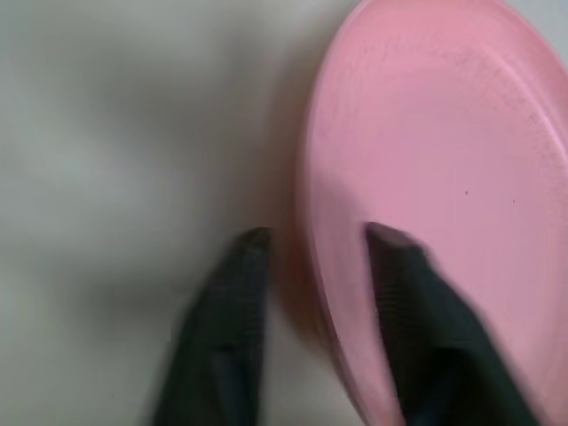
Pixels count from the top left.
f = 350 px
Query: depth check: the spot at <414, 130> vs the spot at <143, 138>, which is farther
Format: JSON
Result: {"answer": "spot at <414, 130>"}
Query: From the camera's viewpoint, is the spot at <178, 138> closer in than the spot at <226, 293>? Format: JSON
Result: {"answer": false}
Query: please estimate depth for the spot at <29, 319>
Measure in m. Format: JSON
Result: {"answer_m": 0.083}
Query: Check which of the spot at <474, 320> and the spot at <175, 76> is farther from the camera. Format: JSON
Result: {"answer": "spot at <175, 76>"}
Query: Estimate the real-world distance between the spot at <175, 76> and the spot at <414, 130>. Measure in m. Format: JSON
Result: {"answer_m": 0.098}
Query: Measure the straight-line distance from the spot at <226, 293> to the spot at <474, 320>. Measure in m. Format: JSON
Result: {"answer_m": 0.047}
